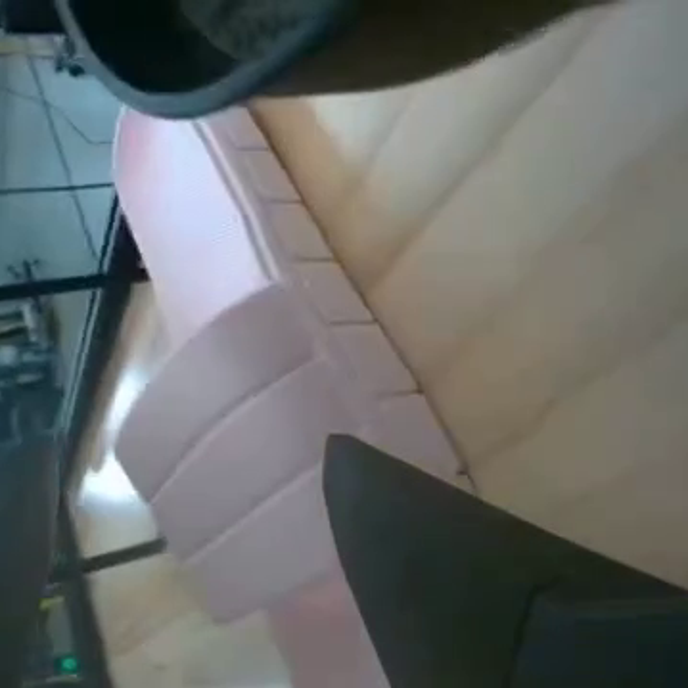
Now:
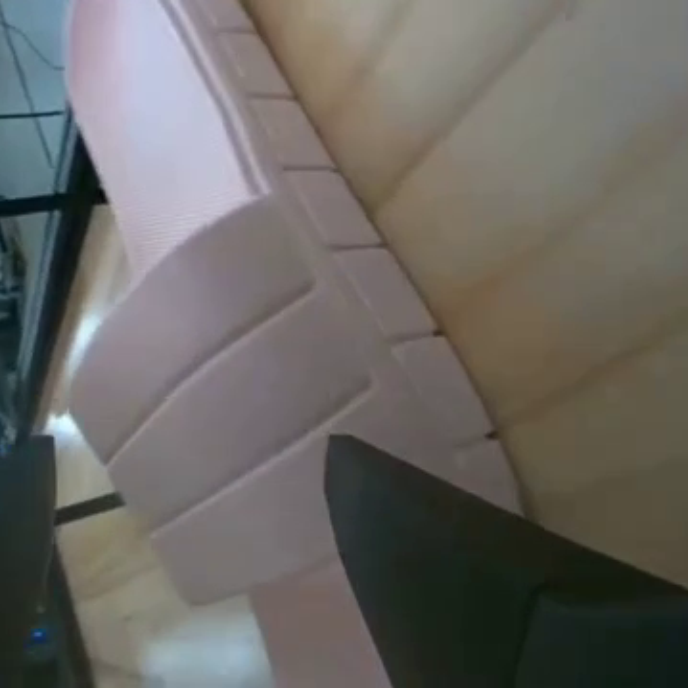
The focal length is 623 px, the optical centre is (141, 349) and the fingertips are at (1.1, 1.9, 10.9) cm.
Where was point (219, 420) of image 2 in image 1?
[239, 459]
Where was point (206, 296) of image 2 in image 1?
[230, 361]
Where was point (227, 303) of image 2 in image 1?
[247, 367]
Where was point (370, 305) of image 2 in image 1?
[362, 369]
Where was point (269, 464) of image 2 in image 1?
[281, 494]
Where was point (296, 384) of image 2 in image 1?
[300, 429]
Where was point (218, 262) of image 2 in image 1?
[241, 335]
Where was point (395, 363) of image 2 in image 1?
[381, 412]
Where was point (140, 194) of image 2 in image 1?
[178, 282]
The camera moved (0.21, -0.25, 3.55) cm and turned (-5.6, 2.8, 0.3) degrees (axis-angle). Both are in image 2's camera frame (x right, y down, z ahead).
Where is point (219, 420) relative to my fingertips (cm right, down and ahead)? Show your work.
In image 1: (239, 459)
Lens distortion: small
With the camera's turn undone = (239, 459) rotated by (5.6, -2.8, -0.3) degrees = (207, 396)
Shift in y = 396 − 420 = -24 px
Pixels from centre = 396 − 349 = 47 px
Depth = (focal length × move down − pixels from centre × move ahead) ÷ shift = (623 × (-0.25) − 47 × 3.55) ÷ (-24) = (-155.75 − 166.85) ÷ (-24) = -322.6 ÷ (-24) = 13.4 cm
Right of the camera = (x − centre x) × depth ÷ focal length = (219 − 141) × 13.4 ÷ 623 = 1.7 cm
Down from the camera = (y − centre y) × depth ÷ focal length = (420 − 349) × 13.4 ÷ 623 = 1.5 cm
Offset = (right, down, depth) − fingertips = (1.7, 1.5, 13.4) − (1.1, 1.9, 10.9) = (0.6, -0.4, 2.5) cm
Between the fingers? no
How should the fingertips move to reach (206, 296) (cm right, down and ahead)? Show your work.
In image 1: (230, 361)
Lens distortion: small
With the camera's turn undone = (230, 361) rotated by (5.6, -2.8, -0.3) degrees = (199, 300)
Shift in x = 199 − 206 = -7 px, too small to triangulate
Estimated depth ≈ 13.2 cm
Right of the camera = (x − centre x) × depth ÷ focal length = (206 − 141) × 13.2 ÷ 623 = 1.4 cm
Down from the camera = (y − centre y) × depth ÷ focal length = (296 − 349) × 13.2 ÷ 623 = -1.1 cm
Offset = (right, down, depth) − fingertips = (1.4, -1.1, 13.2) − (1.1, 1.9, 10.9) = (0.3, -3.0, 2.3) cm
Between the fingers? no
